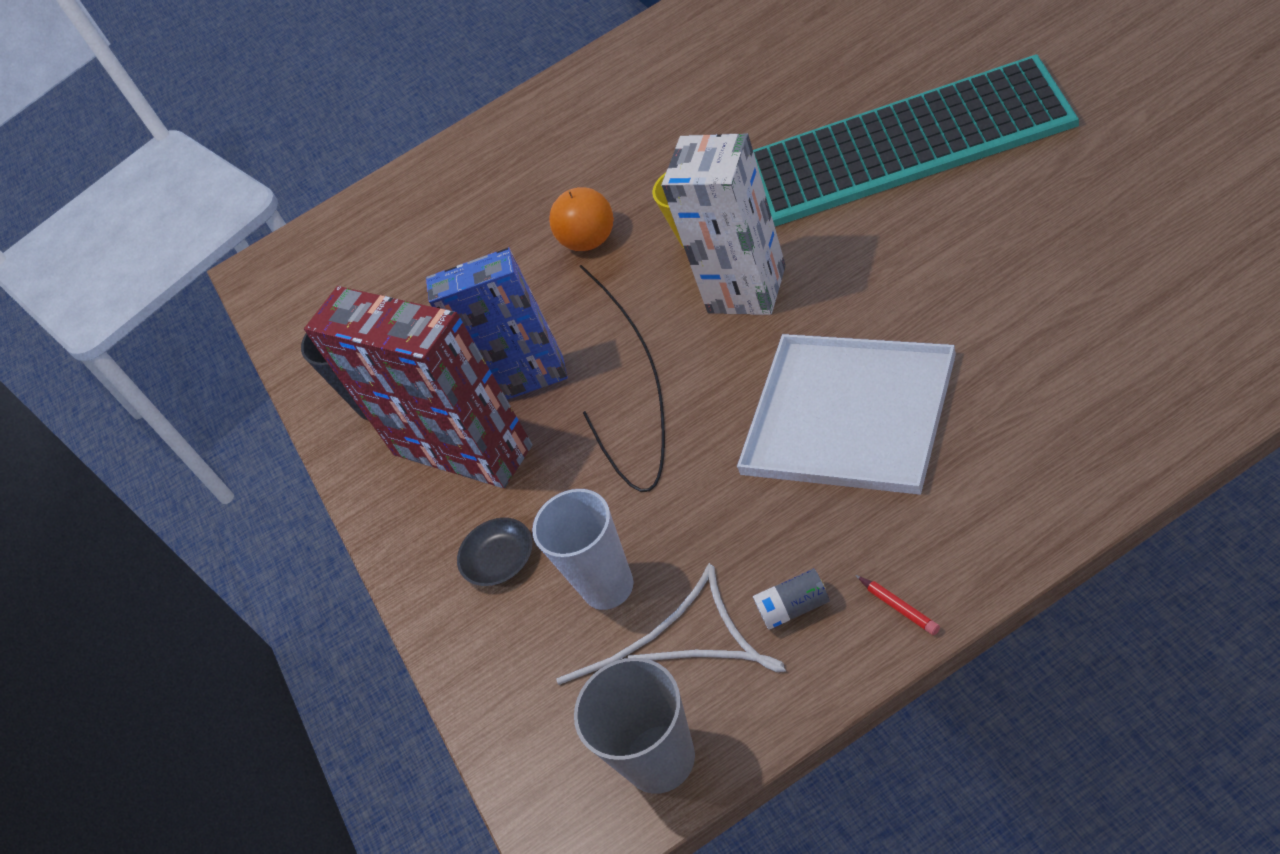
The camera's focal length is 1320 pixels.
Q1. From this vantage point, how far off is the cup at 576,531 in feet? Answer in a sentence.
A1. In camera coordinates, the cup at 576,531 has a depth of 4.1 ft.

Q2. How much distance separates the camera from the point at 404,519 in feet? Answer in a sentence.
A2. The distance from the camera to the point at 404,519 comes out to 4.6 ft.

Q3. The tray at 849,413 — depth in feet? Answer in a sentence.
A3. The distance from the camera to the tray at 849,413 is 4.3 ft.

